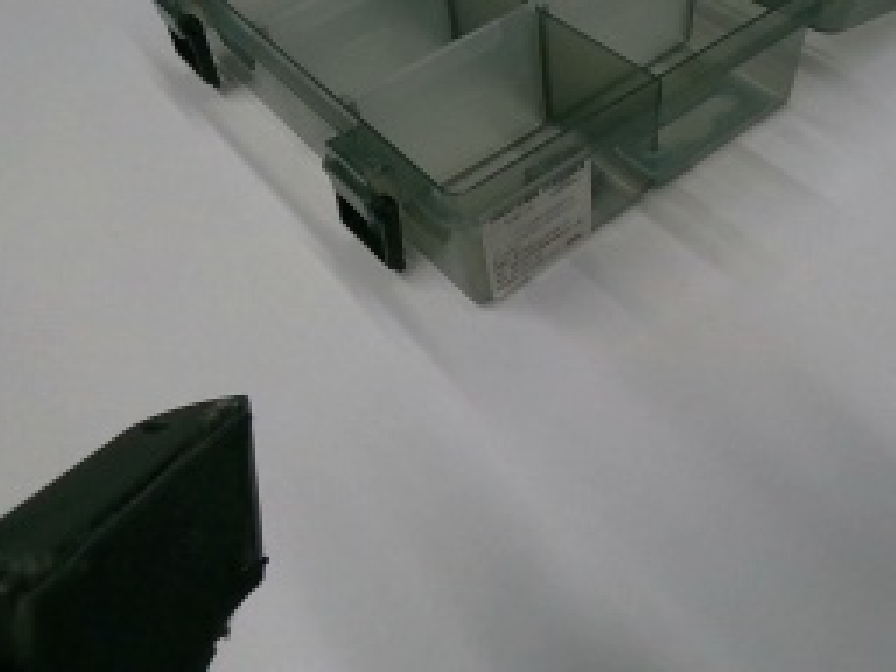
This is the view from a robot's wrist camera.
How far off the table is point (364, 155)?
Roughly 4 cm.

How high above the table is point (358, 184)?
Roughly 3 cm.

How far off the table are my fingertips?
Roughly 6 cm.

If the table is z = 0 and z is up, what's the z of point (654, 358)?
Roughly 0 cm.

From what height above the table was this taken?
Roughly 16 cm.

